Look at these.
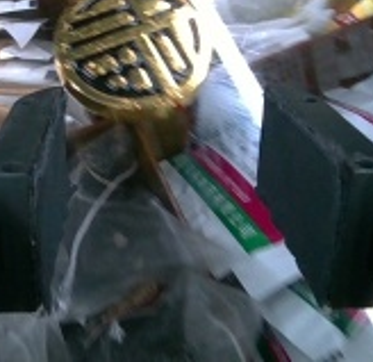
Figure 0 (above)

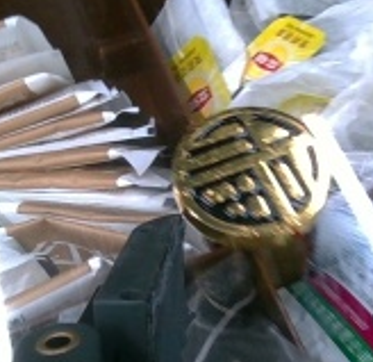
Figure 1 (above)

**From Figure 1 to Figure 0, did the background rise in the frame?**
Yes

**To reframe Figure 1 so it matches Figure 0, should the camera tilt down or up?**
Down

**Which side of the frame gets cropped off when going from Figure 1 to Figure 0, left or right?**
Left

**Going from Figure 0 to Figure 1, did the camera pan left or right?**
Left

